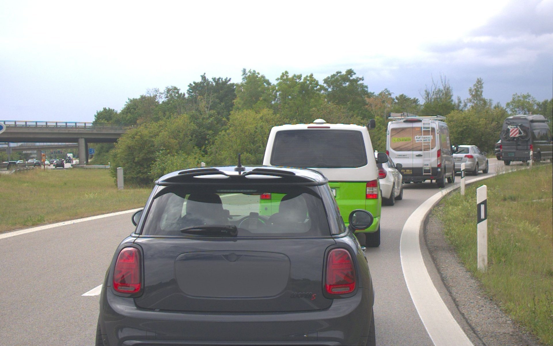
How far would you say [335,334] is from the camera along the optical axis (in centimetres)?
571

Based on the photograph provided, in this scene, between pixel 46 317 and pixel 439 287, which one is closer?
pixel 46 317

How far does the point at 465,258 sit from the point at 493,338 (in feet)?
19.3

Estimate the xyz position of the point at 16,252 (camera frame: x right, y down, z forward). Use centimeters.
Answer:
(-385, 122, 1473)

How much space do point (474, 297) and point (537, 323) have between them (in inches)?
77.9

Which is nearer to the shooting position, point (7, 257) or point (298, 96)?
point (7, 257)

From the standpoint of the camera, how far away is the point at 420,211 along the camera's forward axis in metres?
23.7

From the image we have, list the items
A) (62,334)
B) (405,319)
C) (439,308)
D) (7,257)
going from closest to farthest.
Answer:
(62,334) → (405,319) → (439,308) → (7,257)

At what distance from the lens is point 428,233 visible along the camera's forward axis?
18.2 meters

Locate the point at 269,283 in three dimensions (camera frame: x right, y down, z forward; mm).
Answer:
(-31, 660, 5753)

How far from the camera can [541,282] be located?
36.6 feet

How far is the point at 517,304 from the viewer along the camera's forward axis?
984cm

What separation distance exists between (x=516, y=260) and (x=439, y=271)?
1.29 metres

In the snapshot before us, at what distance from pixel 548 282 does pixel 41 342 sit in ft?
19.4

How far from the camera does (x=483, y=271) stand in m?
12.4

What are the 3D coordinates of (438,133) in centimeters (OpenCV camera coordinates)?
(574, -124, 3465)

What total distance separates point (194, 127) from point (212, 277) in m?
63.0

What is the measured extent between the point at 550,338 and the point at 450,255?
6.74m

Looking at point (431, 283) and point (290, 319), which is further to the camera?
point (431, 283)

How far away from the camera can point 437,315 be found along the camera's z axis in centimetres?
928

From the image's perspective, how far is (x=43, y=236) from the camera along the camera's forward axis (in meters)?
17.3

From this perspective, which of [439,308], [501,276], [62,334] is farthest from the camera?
[501,276]

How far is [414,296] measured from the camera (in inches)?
413
